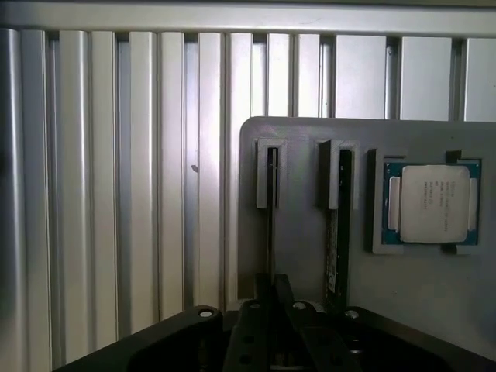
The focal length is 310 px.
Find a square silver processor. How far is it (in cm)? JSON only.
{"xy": [435, 190], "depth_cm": 16.2}
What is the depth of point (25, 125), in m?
0.178
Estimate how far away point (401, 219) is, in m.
0.162
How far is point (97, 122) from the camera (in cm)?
18.0
